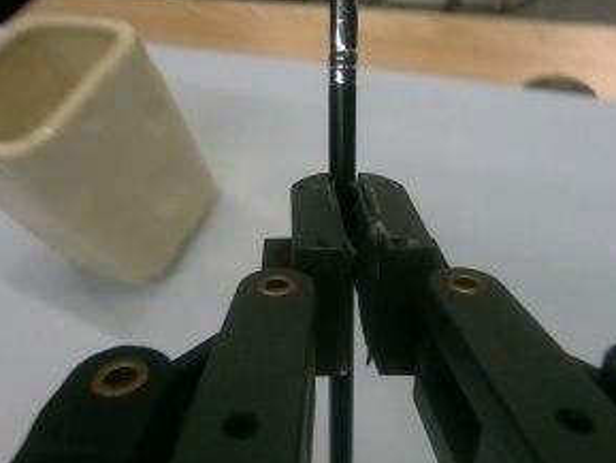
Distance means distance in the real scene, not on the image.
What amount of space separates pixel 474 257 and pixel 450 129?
8.9 cm

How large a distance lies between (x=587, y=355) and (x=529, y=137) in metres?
0.126

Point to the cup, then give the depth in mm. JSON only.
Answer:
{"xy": [67, 141], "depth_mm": 172}

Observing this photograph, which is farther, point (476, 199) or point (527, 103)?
point (527, 103)

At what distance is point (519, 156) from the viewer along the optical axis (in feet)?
0.830

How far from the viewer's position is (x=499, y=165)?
0.828 feet

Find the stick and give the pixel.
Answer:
(344, 133)

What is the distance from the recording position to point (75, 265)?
26.8cm

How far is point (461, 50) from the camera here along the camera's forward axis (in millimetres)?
341

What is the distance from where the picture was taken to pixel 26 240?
0.287 metres

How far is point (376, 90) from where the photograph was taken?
30.6 cm

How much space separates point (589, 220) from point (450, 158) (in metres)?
0.077

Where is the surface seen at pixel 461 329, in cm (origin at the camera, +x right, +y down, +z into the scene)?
(2.1, 1.4, 6.4)

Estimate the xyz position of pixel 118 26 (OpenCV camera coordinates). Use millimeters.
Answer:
(-80, -87, 195)

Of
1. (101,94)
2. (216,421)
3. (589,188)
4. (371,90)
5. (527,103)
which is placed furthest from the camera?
(371,90)

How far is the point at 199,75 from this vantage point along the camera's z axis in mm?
347

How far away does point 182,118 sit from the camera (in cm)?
22.9

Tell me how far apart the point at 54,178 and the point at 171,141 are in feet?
0.196
